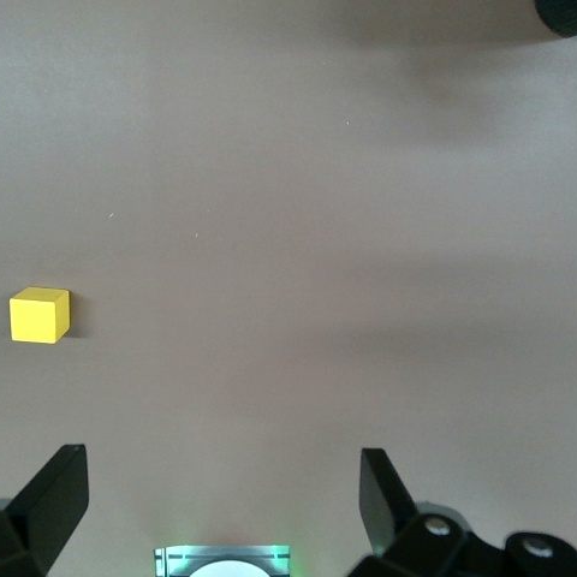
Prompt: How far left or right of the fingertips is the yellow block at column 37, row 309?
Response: left 228 mm

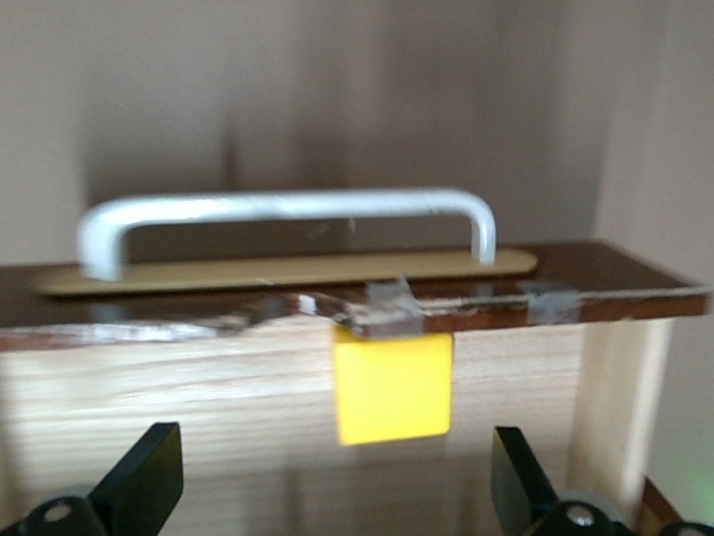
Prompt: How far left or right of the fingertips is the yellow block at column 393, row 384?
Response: right 19 mm

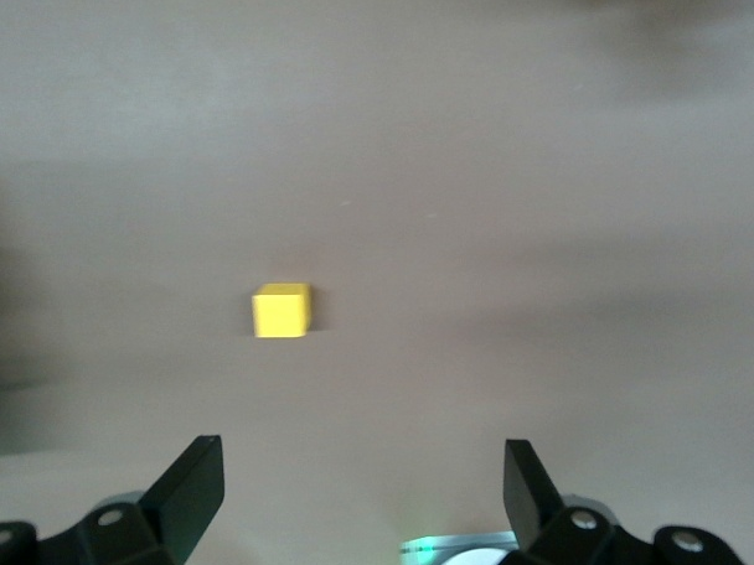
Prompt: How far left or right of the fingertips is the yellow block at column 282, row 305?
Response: left 114 mm

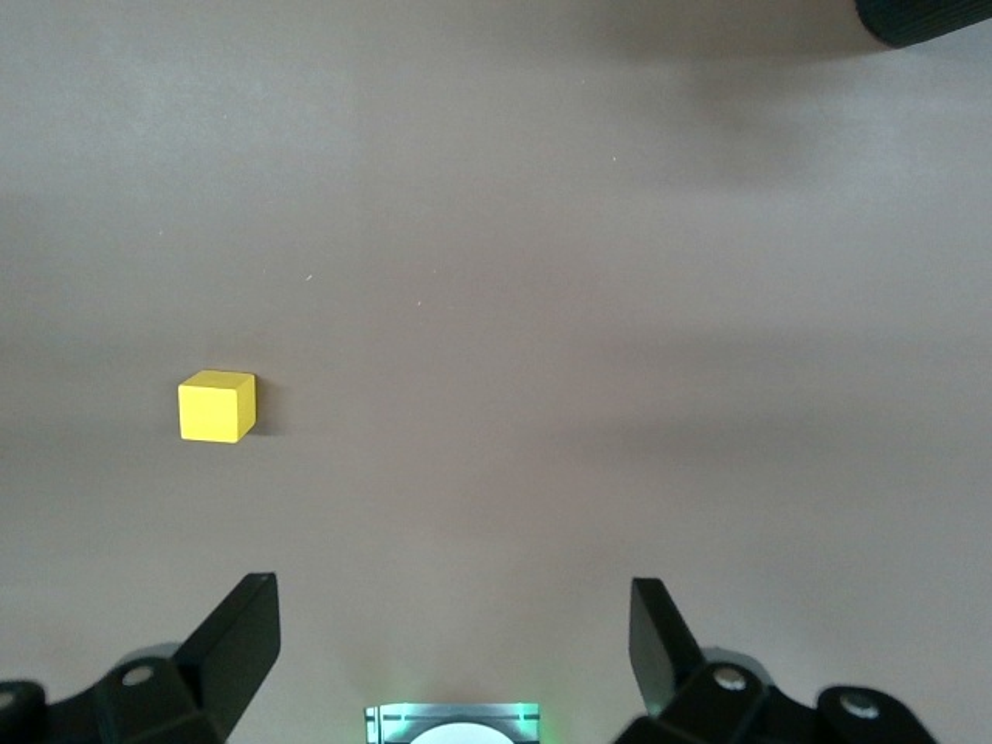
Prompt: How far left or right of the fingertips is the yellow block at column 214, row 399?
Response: left 228 mm

